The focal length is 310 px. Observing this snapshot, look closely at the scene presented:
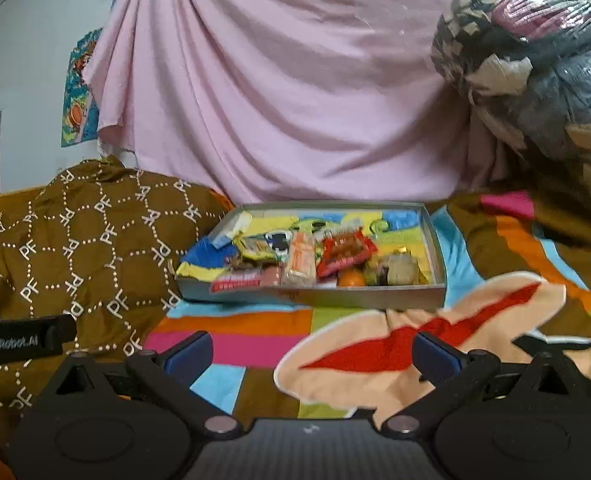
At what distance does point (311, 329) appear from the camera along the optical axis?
0.341 metres

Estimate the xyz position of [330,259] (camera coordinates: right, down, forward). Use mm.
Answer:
(46, 26, 409)

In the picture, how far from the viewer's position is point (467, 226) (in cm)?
41.8

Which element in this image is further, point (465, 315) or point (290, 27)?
point (290, 27)

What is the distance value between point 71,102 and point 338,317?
99.8 cm

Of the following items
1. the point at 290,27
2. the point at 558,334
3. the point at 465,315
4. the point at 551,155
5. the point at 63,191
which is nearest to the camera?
the point at 558,334

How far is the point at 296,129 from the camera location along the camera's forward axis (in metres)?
0.621

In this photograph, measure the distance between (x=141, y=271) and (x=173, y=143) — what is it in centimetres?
36.2

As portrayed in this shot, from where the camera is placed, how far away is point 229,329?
354mm

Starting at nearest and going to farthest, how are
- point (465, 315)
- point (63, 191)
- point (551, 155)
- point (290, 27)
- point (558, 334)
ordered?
point (558, 334), point (465, 315), point (551, 155), point (63, 191), point (290, 27)

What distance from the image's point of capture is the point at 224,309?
0.394 m

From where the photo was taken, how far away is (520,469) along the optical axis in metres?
0.031

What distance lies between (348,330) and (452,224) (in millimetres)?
246

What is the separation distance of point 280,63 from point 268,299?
20.33 inches

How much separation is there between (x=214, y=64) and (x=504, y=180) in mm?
695

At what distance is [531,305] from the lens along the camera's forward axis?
0.826 ft

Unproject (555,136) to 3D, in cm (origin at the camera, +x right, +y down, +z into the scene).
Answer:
(38.1, -16.3, 32.3)

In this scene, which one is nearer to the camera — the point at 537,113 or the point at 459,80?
the point at 537,113

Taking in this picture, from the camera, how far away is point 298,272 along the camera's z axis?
1.178 ft

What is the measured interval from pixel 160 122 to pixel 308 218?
16.04 inches

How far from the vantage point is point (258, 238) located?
54.3 cm

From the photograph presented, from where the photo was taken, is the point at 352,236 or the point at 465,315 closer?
the point at 465,315

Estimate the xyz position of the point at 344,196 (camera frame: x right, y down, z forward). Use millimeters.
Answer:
(94, -84, 597)
